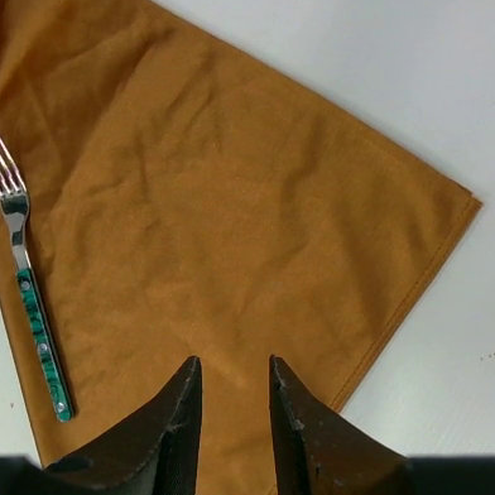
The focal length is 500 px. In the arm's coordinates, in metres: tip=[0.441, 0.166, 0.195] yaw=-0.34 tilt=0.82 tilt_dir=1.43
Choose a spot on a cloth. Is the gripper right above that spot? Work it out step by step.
Cloth: pixel (221, 219)
Where the gripper would land: (292, 305)
Gap right in the image ≈ -0.047 m
Gap up in the image ≈ 0.058 m
Image right, in the arm's axes = (cos(yaw), sin(yaw)) = (cos(-0.34), sin(-0.34)) = (0.943, -0.333)
Image up, in the arm's axes = (-sin(yaw), cos(yaw)) = (0.333, 0.943)
Move = gap right × image right + gap up × image up = -0.047 × (0.943, -0.333) + 0.058 × (0.333, 0.943) = (-0.025, 0.070) m
New position = tip + move = (0.441, 0.166) + (-0.025, 0.070) = (0.416, 0.236) m
Length of the move = √((-0.025)² + 0.070²) = 0.074 m
Lined up (within 0.02 m)? 0.074 ≥ 0.02, so no
